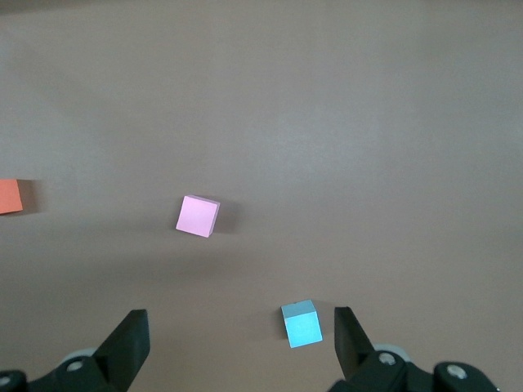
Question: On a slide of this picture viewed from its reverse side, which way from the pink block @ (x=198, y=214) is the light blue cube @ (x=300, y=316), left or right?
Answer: left

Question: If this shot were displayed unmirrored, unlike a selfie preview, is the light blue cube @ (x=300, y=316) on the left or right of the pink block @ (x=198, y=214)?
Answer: right

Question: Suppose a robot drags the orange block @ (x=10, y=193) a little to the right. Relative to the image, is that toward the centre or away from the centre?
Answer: toward the centre

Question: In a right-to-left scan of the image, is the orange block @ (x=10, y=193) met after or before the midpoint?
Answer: after

